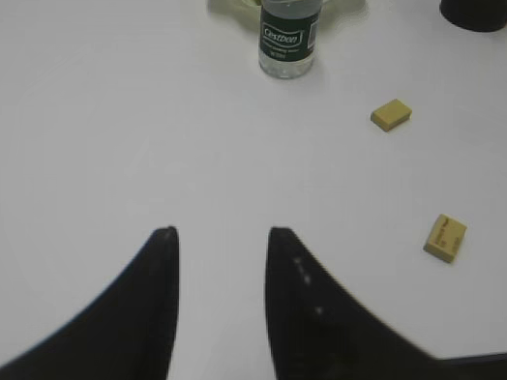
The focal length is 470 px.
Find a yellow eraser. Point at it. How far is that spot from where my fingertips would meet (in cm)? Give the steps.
Where the fingertips would meet: pixel (219, 259), depth ≈ 12.0 cm
Yellow eraser: pixel (446, 236), depth ≈ 36.6 cm
Ahead = object depth - fingertip depth = 36.6 - 12.0 = 24.6 cm
Right of the fingertips ≈ 17.7 cm
Down from the fingertips ≈ 4.6 cm
Straight-line distance = sqrt(ahead^2 + right^2 + down^2) = sqrt(24.6^2 + 17.7^2 + 4.6^2) = 30.7 cm
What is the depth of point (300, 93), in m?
0.490
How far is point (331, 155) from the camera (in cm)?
43.5
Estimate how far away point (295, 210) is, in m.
0.397
